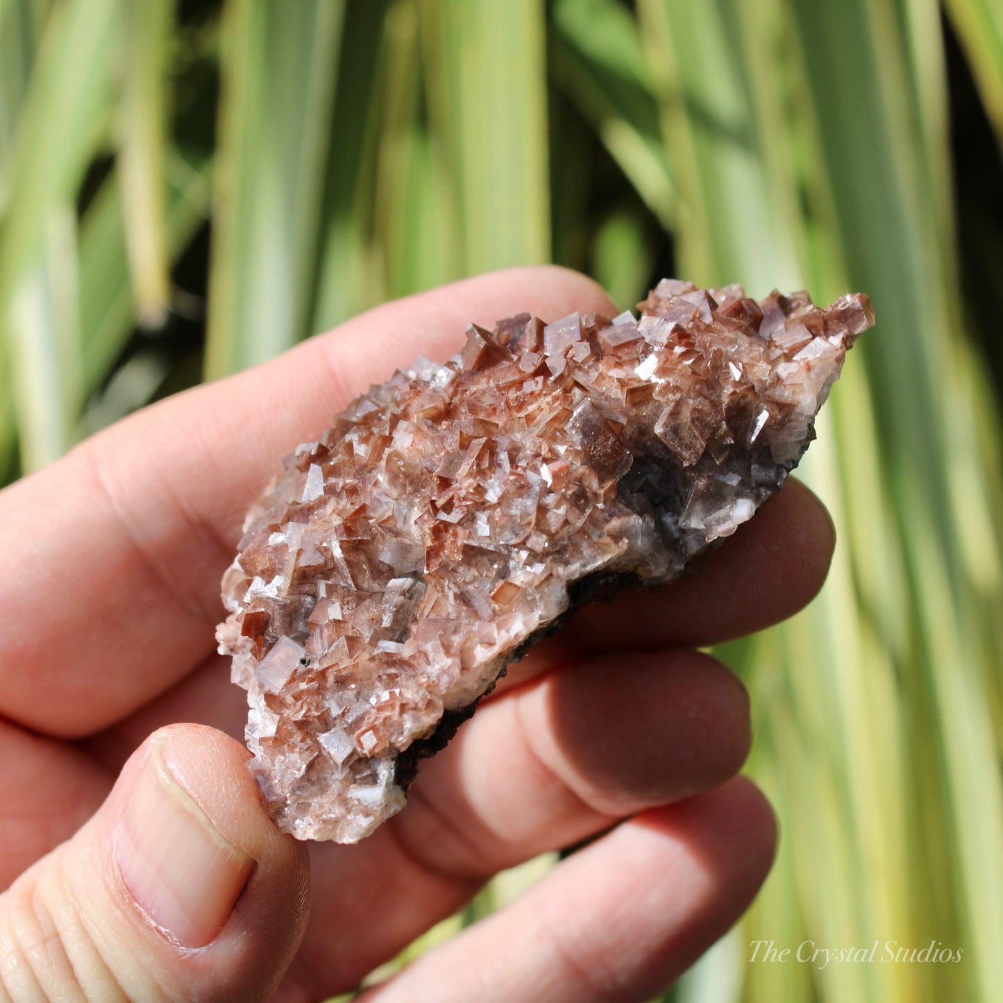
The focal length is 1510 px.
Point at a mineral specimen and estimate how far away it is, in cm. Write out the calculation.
Location: (500, 520)
Edge pixels: (249, 716), (861, 295)
Apparent span = √((861 - 249)² + (716 - 295)²) = 743 px
Physical span ≈ 7.8 cm
Distance from the camera = focal length × physical span / apparent span = 1510 × 7.8 / 743 = 15.9 cm
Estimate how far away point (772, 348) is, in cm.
16.2
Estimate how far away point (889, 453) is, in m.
0.225
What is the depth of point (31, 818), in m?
0.185
